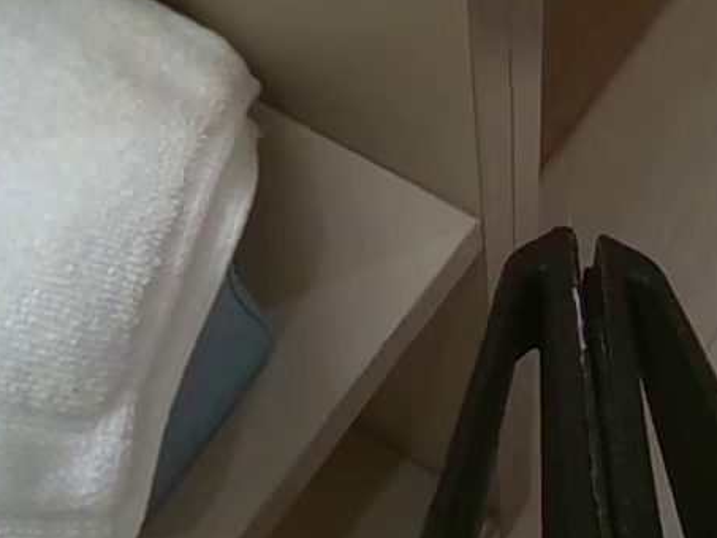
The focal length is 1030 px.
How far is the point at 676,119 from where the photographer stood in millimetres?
855

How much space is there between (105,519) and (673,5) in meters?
0.811

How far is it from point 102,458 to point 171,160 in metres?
0.071

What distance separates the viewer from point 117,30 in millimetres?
284

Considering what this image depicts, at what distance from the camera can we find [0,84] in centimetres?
25.3

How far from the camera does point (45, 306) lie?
23.0 centimetres

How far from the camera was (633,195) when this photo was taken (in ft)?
2.710

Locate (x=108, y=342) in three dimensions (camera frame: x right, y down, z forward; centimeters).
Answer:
(-5.4, 1.7, 23.5)

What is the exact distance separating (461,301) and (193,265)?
17.8 centimetres

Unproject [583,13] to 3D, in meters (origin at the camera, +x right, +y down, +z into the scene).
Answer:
(0.207, -0.233, 0.919)

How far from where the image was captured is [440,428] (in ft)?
1.898

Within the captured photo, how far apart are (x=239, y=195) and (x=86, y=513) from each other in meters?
0.085

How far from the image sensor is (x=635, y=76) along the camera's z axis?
0.879 metres

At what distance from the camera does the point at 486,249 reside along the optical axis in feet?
1.193

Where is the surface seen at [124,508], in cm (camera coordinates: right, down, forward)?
(-5.3, 5.6, 24.5)

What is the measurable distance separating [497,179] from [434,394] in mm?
223

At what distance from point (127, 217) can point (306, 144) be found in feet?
0.432

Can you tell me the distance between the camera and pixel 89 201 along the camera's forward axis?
0.239 m
